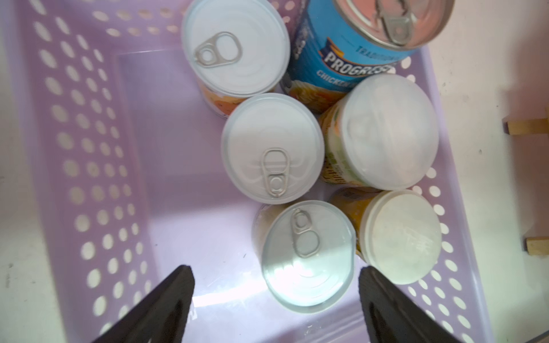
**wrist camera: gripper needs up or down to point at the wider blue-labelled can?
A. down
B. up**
B.

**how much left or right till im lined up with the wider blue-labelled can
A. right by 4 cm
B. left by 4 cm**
A.

